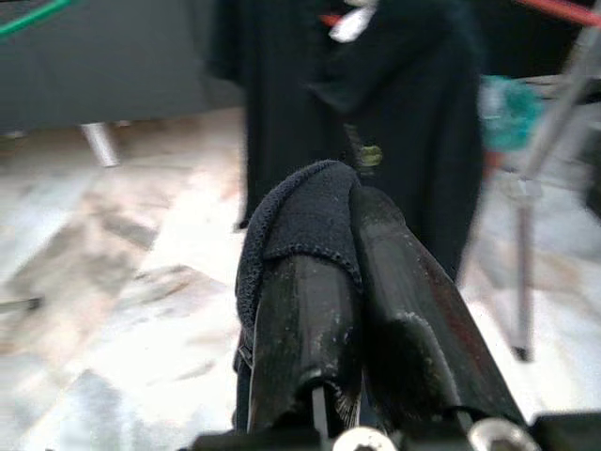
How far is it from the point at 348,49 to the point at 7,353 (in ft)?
3.190

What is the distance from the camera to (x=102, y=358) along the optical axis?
2.715ft

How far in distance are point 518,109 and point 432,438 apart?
117.8 cm

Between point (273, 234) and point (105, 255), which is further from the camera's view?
point (105, 255)

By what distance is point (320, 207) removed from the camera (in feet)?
0.245

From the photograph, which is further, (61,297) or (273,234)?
(61,297)

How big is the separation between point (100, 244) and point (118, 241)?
0.158 ft

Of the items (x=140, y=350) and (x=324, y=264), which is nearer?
(x=324, y=264)

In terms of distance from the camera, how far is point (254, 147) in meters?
0.561

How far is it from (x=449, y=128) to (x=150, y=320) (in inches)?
31.83

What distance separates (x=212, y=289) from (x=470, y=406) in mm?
916

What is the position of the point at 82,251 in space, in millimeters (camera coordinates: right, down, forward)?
(-596, 90, 1027)

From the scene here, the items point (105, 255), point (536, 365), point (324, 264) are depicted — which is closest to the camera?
point (324, 264)

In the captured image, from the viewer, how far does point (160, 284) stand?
95.0 centimetres

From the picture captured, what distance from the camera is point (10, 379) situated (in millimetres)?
806

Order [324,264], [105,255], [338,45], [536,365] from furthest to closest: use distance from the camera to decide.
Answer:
[105,255] → [536,365] → [338,45] → [324,264]

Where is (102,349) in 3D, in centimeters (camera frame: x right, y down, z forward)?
(-44.3, 29.2, 84.0)

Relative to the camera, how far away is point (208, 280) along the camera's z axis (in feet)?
3.131

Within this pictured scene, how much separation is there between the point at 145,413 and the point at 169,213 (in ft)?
1.795

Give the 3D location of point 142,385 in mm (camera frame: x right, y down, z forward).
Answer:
(-332, 347, 786)

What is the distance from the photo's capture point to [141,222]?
1093 mm

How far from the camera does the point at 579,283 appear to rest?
91.1 cm

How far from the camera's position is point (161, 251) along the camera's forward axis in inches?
40.16
